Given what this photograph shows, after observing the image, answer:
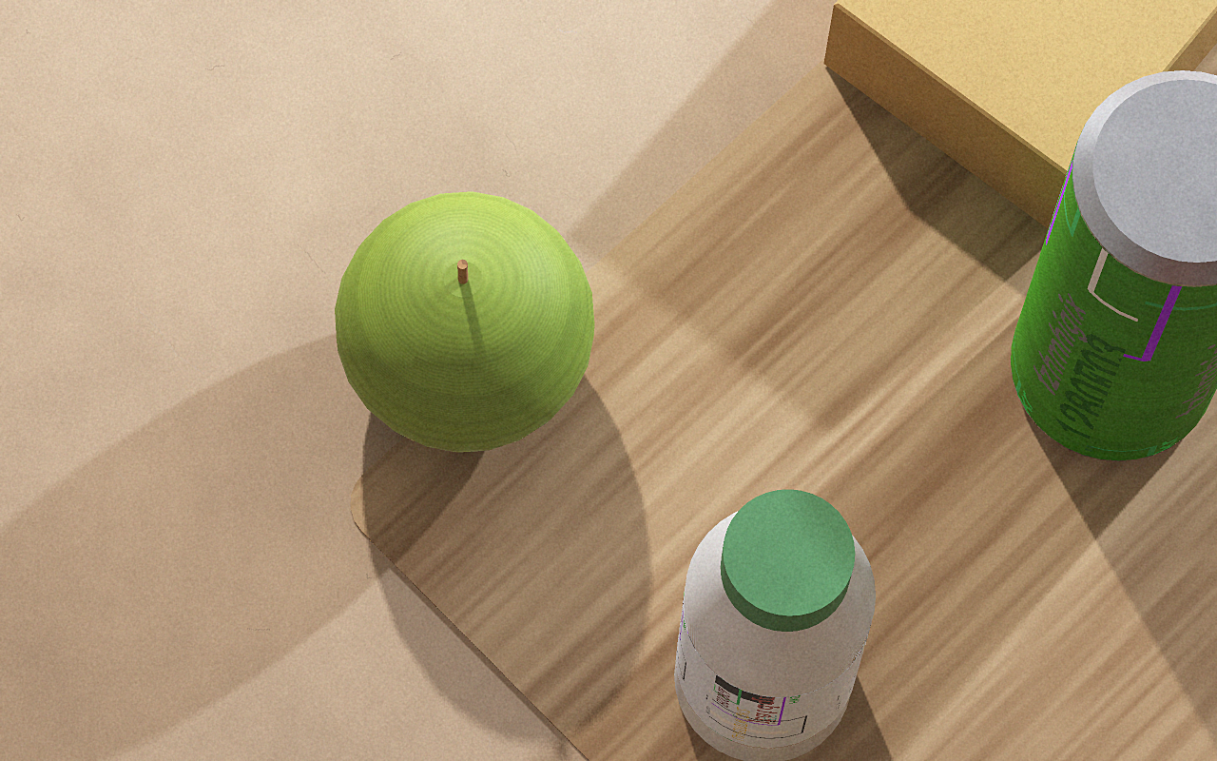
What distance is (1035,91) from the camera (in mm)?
1030

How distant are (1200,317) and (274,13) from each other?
10.97 inches

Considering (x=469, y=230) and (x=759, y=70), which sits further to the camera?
(x=759, y=70)

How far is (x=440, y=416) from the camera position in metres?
0.993

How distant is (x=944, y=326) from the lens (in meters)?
1.049

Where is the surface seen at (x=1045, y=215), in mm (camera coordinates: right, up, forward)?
(114, 43, 1052)

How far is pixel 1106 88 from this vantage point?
1.030 metres

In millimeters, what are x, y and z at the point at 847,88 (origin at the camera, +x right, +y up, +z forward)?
(63, 77, 1071)

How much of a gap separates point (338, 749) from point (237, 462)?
80 mm

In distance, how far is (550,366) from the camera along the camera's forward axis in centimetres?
99.4

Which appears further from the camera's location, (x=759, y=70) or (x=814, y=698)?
(x=759, y=70)

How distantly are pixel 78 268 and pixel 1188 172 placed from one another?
30.0cm

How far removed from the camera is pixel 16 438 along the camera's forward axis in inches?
40.74

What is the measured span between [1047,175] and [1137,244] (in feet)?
0.393

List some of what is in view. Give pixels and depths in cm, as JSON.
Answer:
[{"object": "can", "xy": [1128, 278], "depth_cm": 92.1}]

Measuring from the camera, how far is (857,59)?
1055 mm

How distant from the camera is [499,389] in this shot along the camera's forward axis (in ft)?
3.245
